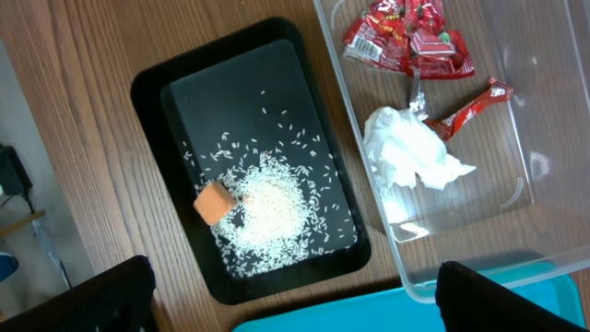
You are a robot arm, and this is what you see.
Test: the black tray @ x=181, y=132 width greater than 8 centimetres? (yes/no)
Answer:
yes
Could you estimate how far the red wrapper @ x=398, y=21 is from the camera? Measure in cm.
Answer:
29.4 centimetres
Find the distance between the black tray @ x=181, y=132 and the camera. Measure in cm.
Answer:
34.6 centimetres
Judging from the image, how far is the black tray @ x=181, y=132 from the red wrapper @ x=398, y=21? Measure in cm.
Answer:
26.1 centimetres
